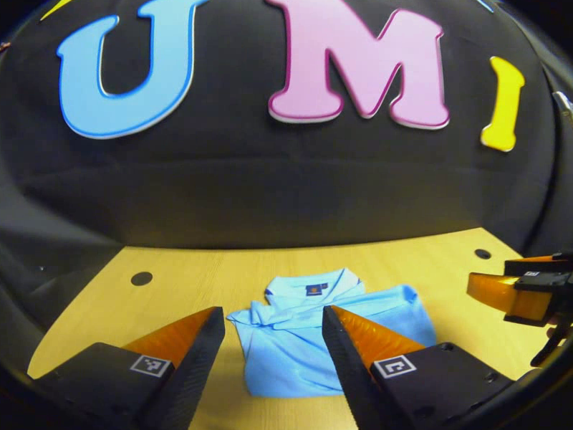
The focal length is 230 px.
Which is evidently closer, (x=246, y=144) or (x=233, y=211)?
(x=246, y=144)

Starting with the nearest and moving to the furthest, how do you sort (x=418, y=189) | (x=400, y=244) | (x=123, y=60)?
(x=123, y=60), (x=418, y=189), (x=400, y=244)

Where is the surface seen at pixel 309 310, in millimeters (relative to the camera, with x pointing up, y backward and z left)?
(-175, -340, -39)

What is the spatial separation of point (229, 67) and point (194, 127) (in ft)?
0.41

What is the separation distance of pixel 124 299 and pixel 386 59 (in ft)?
2.30

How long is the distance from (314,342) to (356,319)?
209mm

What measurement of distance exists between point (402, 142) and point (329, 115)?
5.84 inches

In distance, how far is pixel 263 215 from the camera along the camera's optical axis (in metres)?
0.45

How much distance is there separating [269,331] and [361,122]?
15.94 inches

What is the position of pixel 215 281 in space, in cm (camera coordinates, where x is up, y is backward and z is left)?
(-15.3, -42.9, 14.0)

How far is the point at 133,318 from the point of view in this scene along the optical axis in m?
0.31

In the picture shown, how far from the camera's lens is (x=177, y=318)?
332mm

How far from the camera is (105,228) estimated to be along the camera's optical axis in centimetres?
44.2

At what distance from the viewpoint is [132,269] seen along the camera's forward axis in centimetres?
43.8

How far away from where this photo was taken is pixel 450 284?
0.34 m

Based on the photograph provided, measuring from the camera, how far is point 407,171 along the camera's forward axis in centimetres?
39.0

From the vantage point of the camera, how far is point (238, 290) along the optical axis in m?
0.41

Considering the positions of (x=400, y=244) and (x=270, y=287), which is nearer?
(x=270, y=287)

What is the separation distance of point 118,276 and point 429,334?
0.63 m

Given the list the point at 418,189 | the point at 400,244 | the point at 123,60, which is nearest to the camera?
the point at 123,60

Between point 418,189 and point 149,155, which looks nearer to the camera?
point 149,155

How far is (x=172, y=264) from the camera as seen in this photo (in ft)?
1.54

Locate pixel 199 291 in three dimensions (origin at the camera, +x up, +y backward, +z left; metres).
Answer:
(-0.170, -0.400, 0.166)
